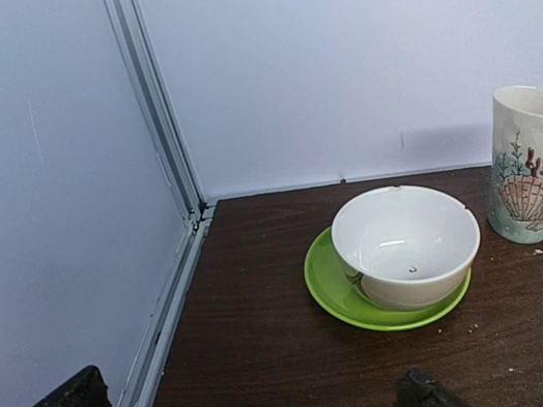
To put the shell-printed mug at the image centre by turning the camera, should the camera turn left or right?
right

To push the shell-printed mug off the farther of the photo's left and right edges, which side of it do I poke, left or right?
right

